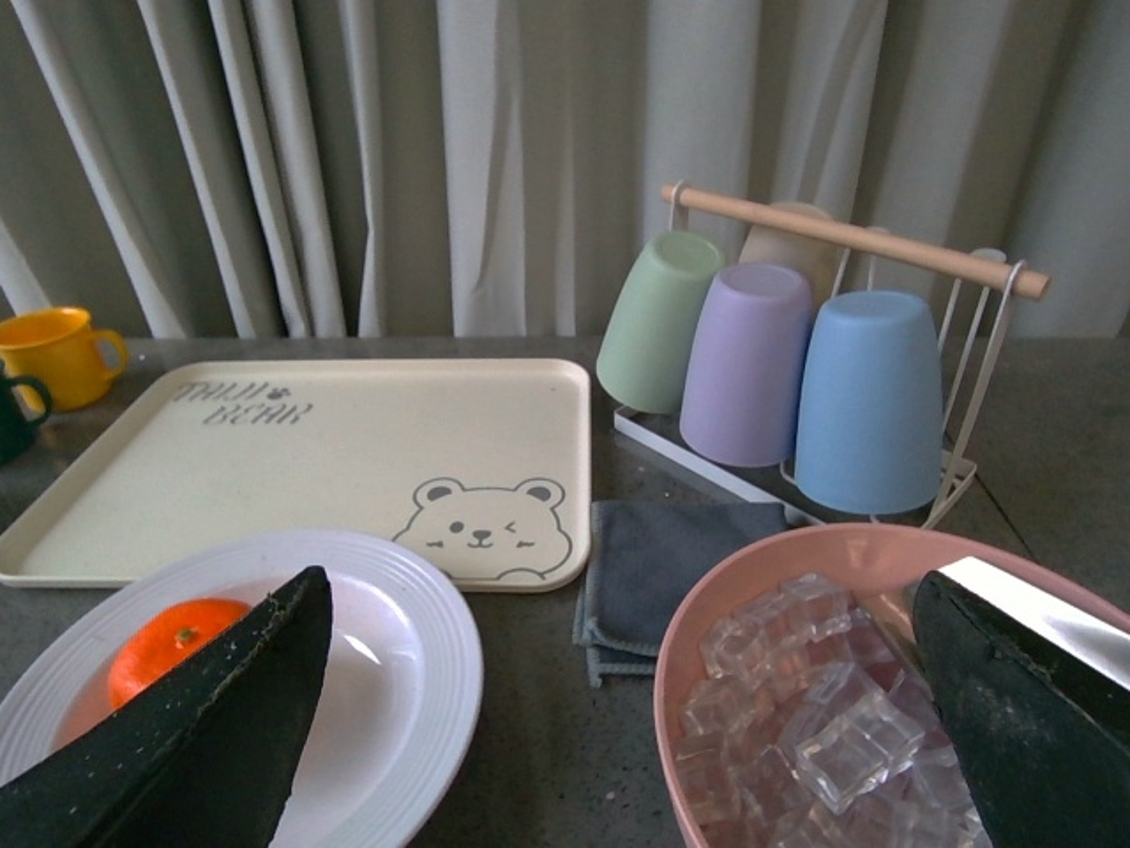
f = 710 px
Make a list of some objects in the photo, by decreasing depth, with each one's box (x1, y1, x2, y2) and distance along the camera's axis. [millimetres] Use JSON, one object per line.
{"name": "yellow mug", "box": [0, 307, 129, 412], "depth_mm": 585}
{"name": "dark green mug", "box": [0, 371, 53, 463], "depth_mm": 539}
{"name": "cream bear tray", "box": [0, 359, 591, 592], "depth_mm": 509}
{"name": "green cup", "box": [597, 230, 726, 413], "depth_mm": 454}
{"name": "dark gray cloth", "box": [574, 500, 789, 687], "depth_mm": 412}
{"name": "purple cup", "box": [680, 261, 812, 468], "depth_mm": 380}
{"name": "blue cup", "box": [795, 292, 943, 516], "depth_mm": 358}
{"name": "white plate", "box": [0, 530, 482, 848], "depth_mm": 330}
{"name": "pink bowl", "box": [653, 523, 1130, 848], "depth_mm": 311}
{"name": "orange fruit", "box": [108, 597, 251, 710], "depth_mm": 310}
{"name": "clear ice cube", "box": [780, 572, 853, 641], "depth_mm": 302}
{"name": "clear ice cube", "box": [733, 590, 793, 645], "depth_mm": 298}
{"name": "clear ice cube", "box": [701, 618, 770, 684], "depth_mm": 287}
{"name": "clear ice cube", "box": [682, 675, 750, 735], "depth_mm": 269}
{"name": "clear ice cube", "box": [844, 696, 925, 774], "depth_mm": 262}
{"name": "clear ice cube", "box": [796, 716, 888, 814], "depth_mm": 256}
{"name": "clear ice cube", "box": [731, 746, 812, 822], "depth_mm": 251}
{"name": "clear ice cube", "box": [674, 733, 740, 825], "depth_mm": 244}

